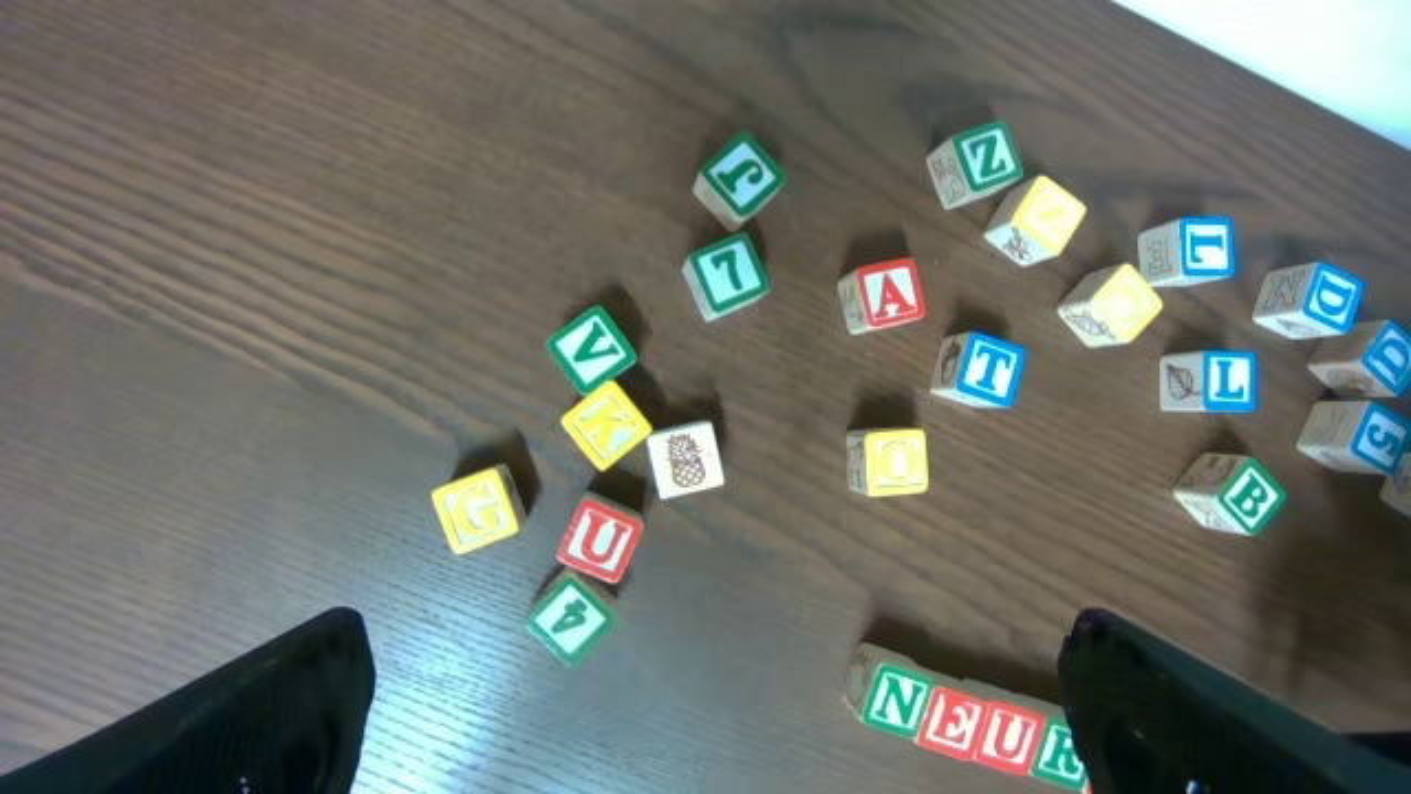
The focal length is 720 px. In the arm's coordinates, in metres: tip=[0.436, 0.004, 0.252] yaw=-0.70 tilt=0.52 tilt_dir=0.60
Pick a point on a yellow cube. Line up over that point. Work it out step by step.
Yellow cube: at (605, 422)
Where the gripper would land: (627, 491)
Gap right in the picture ≈ -0.012 m
Gap up in the picture ≈ 0.033 m
Picture right, in the arm's axes = (cos(yaw), sin(yaw)) = (cos(-0.70), sin(-0.70)) = (0.765, -0.644)
Picture up, in the arm's axes = (-sin(yaw), cos(yaw)) = (0.644, 0.765)
Move = gap right · picture right + gap up · picture up = -0.012 · (0.765, -0.644) + 0.033 · (0.644, 0.765) = (0.012, 0.033) m
New position = tip + move = (0.436, 0.004) + (0.012, 0.033) = (0.448, 0.037) m
Length of the move = √(0.012² + 0.033²) = 0.035 m
Already lined up (within 0.02 m)? 0.035 ≥ 0.02, so no
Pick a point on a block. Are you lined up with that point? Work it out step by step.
Block: at (1310, 294)
Where the gripper would land: (627, 491)
Gap right in the picture ≈ 0.347 m
Gap up in the picture ≈ 0.104 m
Picture right, in the arm's axes = (cos(yaw), sin(yaw)) = (cos(-0.70), sin(-0.70)) = (0.765, -0.644)
Picture up, in the arm's axes = (-sin(yaw), cos(yaw)) = (0.644, 0.765)
Move = gap right · picture right + gap up · picture up = 0.347 · (0.765, -0.644) + 0.104 · (0.644, 0.765) = (0.332, -0.144) m
New position = tip + move = (0.436, 0.004) + (0.332, -0.144) = (0.768, -0.140) m
Length of the move = √(0.332² + (-0.144)²) = 0.362 m
Lined up (within 0.02 m)? 0.362 ≥ 0.02, so no
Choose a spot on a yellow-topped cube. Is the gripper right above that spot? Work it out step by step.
Yellow-topped cube: at (1041, 212)
Where the gripper would land: (627, 491)
Gap right in the picture ≈ 0.198 m
Gap up in the picture ≈ 0.139 m
Picture right, in the arm's axes = (cos(yaw), sin(yaw)) = (cos(-0.70), sin(-0.70)) = (0.765, -0.644)
Picture up, in the arm's axes = (-sin(yaw), cos(yaw)) = (0.644, 0.765)
Move = gap right · picture right + gap up · picture up = 0.198 · (0.765, -0.644) + 0.139 · (0.644, 0.765) = (0.241, -0.021) m
New position = tip + move = (0.436, 0.004) + (0.241, -0.021) = (0.677, -0.017) m
Length of the move = √(0.241² + (-0.021)²) = 0.242 m
Lined up (within 0.02 m)? 0.242 ≥ 0.02, so no
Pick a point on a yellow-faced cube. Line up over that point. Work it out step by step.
Yellow-faced cube: at (889, 473)
Where the gripper would land: (627, 491)
Gap right in the picture ≈ 0.122 m
Gap up in the picture ≈ 0.011 m
Picture right, in the arm's axes = (cos(yaw), sin(yaw)) = (cos(-0.70), sin(-0.70)) = (0.765, -0.644)
Picture up, in the arm's axes = (-sin(yaw), cos(yaw)) = (0.644, 0.765)
Move = gap right · picture right + gap up · picture up = 0.122 · (0.765, -0.644) + 0.011 · (0.644, 0.765) = (0.100, -0.070) m
New position = tip + move = (0.436, 0.004) + (0.100, -0.070) = (0.536, -0.066) m
Length of the move = √(0.100² + (-0.070)²) = 0.122 m
Already lined up (within 0.02 m)? 0.122 ≥ 0.02, so no
